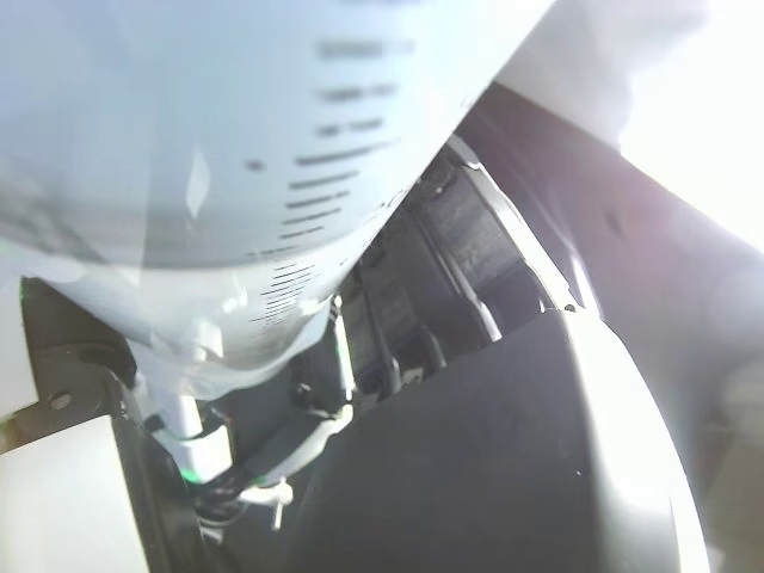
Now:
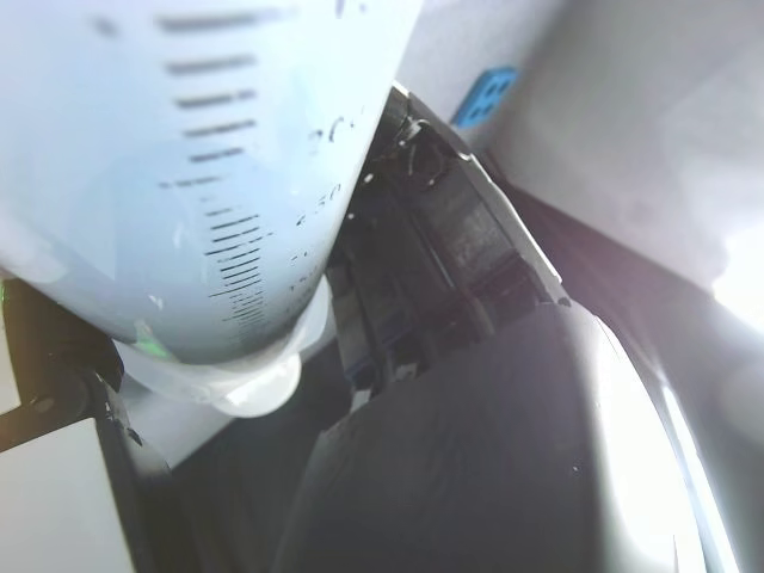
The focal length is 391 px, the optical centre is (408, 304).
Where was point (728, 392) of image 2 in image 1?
[632, 256]
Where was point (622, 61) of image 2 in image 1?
out of view
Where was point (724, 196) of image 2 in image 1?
[628, 23]
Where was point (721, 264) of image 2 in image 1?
[626, 111]
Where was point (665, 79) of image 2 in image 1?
out of view
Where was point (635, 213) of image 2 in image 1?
[542, 55]
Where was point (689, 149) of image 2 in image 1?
out of view
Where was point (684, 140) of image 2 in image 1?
out of view
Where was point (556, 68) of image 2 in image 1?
out of view
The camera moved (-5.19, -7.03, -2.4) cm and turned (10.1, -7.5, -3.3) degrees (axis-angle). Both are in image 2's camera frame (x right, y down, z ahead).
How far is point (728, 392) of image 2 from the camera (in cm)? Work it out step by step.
Same point in image 1: (632, 256)
Lens distortion: small
With the camera's turn undone = (632, 256) rotated by (-10.1, 7.5, 3.3) degrees = (706, 340)
Parallax in y = 340 - 392 = -52 px
Pixels from centre = 340 - 304 = 36 px
Depth = (focal length * move down - pixels from centre * move ahead) / parallax = (391 * (-7.03) - 36 * (-2.4)) / (-52) = (-2748.73 - (-86.4)) / (-52) = -2662.33 / (-52) = 51.2 cm
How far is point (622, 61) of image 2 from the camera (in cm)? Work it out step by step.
Same point in image 1: out of view, so can't triangulate
Estimated depth ~ 33.8 cm
